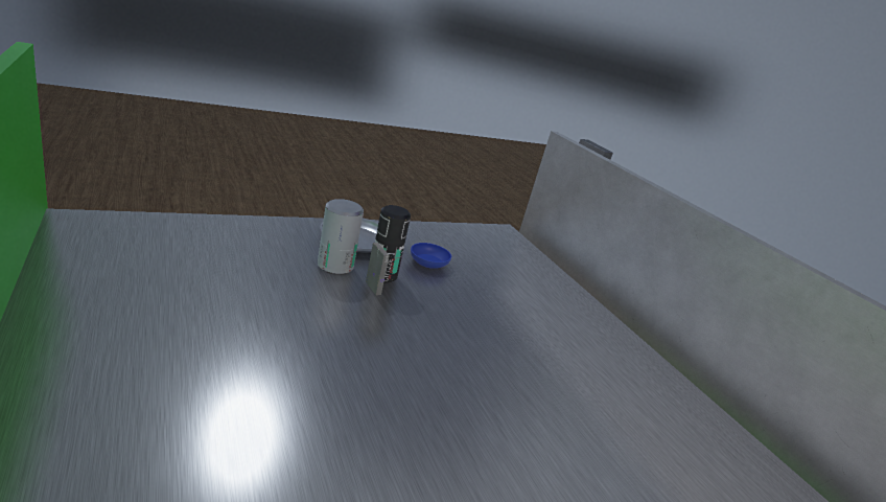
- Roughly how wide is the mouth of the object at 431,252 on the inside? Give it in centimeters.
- about 7.9 cm
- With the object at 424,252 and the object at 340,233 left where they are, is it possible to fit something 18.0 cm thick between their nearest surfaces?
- no
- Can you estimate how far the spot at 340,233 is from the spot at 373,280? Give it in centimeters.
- about 9.9 cm
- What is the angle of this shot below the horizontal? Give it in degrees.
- about 25°
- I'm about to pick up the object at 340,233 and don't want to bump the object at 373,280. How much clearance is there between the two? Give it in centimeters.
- about 3.6 cm
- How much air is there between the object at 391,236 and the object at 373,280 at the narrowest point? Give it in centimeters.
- about 0.7 cm
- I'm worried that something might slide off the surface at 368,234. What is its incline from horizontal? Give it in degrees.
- about 2°
